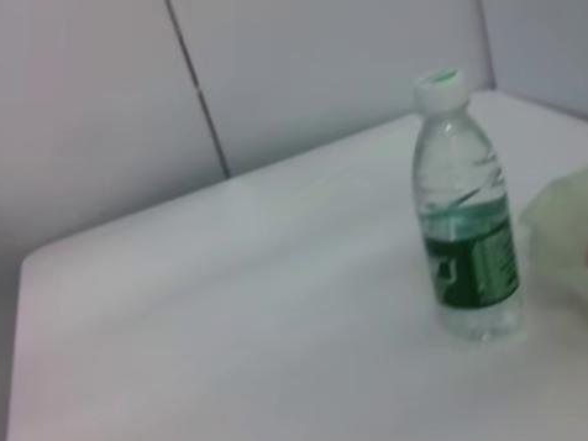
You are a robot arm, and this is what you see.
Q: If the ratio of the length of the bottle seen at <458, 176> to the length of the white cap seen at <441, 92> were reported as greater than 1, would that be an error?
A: no
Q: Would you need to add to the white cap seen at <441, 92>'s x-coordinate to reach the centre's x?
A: no
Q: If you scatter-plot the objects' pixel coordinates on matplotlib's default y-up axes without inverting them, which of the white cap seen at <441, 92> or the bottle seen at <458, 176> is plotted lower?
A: the white cap
